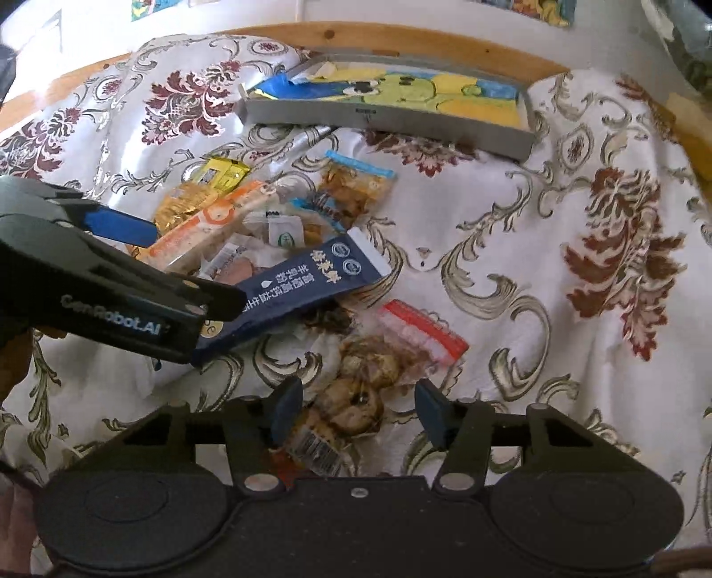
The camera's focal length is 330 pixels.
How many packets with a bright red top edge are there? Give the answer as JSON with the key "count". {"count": 1}
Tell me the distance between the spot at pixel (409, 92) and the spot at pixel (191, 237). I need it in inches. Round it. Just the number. 15
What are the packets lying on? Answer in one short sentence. They are lying on a pale cloth with a floral and scroll pattern.
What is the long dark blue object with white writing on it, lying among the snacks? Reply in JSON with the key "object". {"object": "packet"}
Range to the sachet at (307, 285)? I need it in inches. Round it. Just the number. 8
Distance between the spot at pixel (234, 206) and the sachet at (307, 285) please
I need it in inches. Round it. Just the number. 5
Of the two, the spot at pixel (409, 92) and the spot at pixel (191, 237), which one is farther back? spot at pixel (409, 92)
